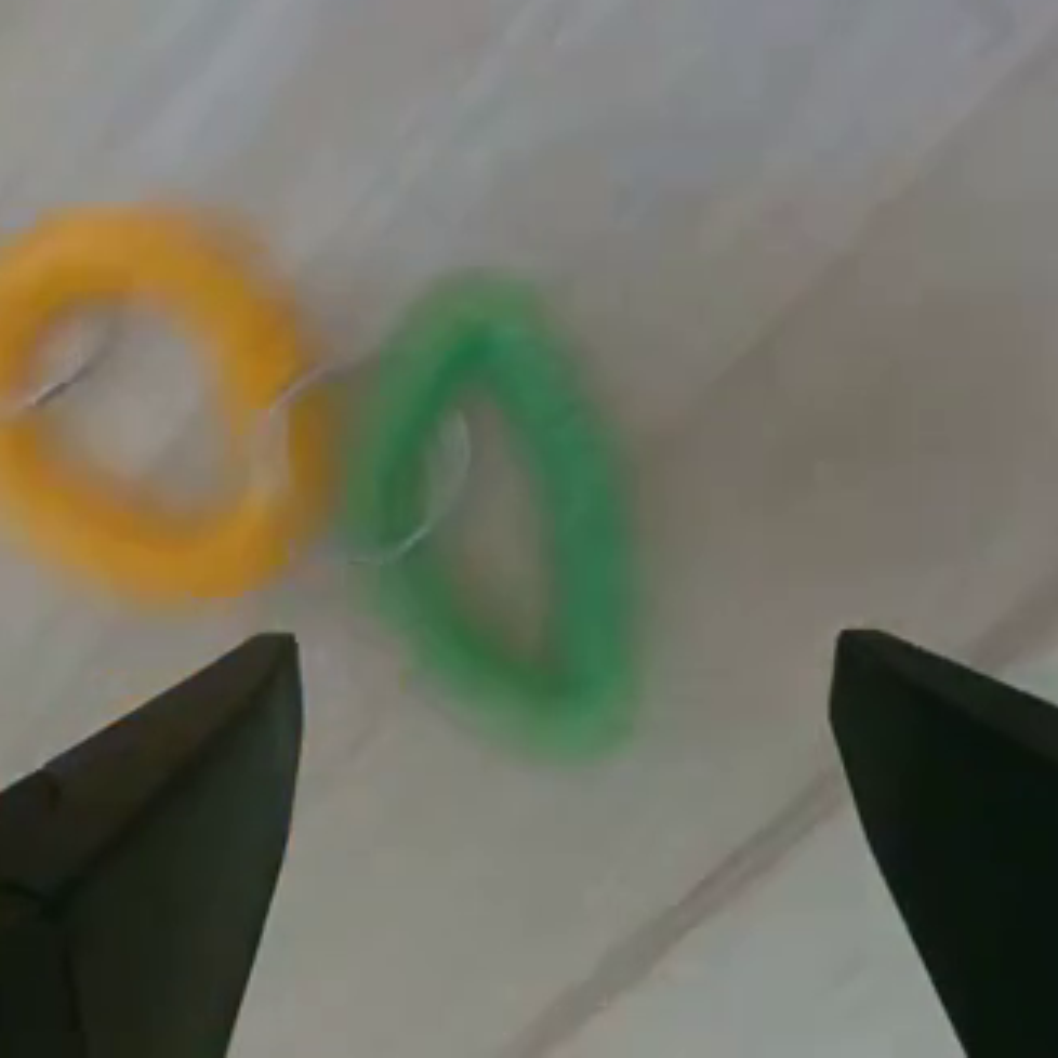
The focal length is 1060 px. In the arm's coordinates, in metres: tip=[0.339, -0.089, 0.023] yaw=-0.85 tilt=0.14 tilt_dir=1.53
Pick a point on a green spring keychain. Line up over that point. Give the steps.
Green spring keychain: at (501, 514)
Where the gripper would land: (559, 594)
Gap right in the image ~ -0.008 m
Gap up in the image ~ 0.009 m
Image right, in the arm's axes = (cos(yaw), sin(yaw)) = (cos(-0.85), sin(-0.85)) = (0.660, -0.751)
Image up, in the arm's axes = (-sin(yaw), cos(yaw)) = (0.751, 0.660)
Move = gap right * image right + gap up * image up = -0.008 * (0.660, -0.751) + 0.009 * (0.751, 0.660) = (0.001, 0.012) m
Goal = tip + move = (0.339, -0.089) + (0.001, 0.012) = (0.340, -0.077) m
Length of the move = sqrt(0.001**2 + 0.012**2) = 0.012 m
Lined up to begin with (within 0.02 m)? 0.012 < 0.02, so yes
